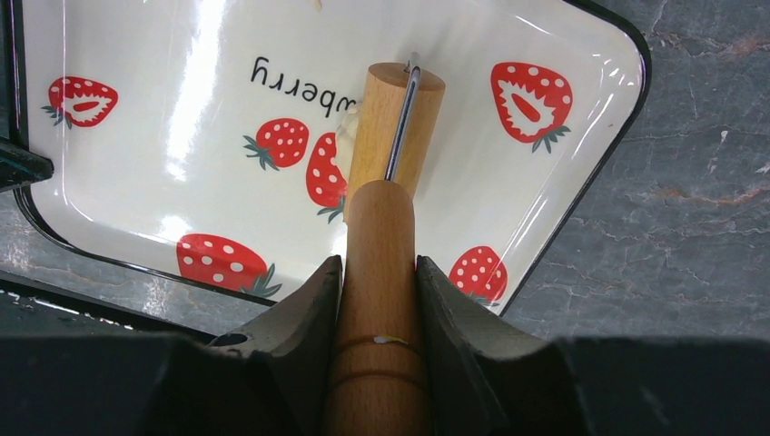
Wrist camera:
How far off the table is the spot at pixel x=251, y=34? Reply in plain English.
Its height is 0.0 cm.
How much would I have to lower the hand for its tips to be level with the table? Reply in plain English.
The tips are 13.3 cm up.
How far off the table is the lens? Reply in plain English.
It's 25.6 cm up.
